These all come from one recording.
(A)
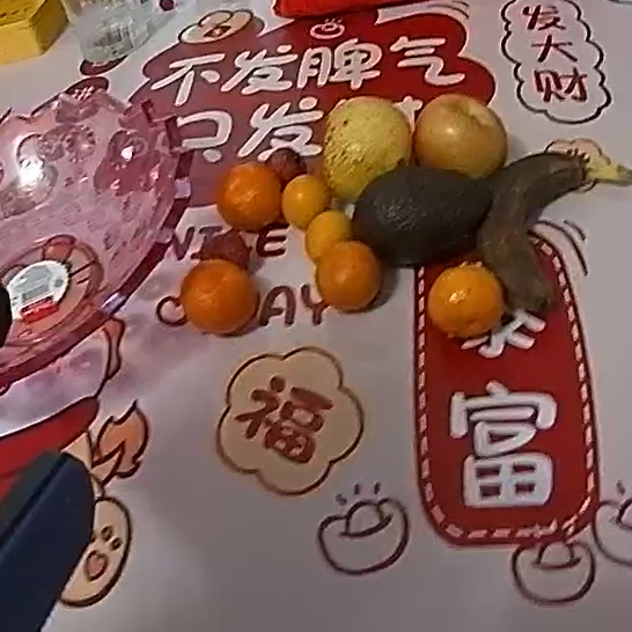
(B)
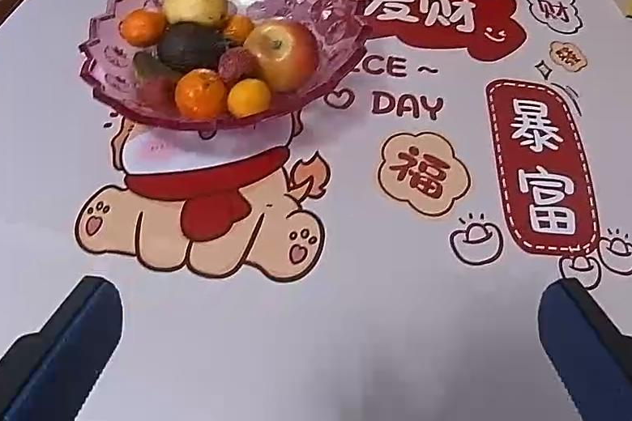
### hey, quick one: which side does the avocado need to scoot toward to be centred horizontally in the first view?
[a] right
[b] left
[b]

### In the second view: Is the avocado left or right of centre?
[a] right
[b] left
[b]

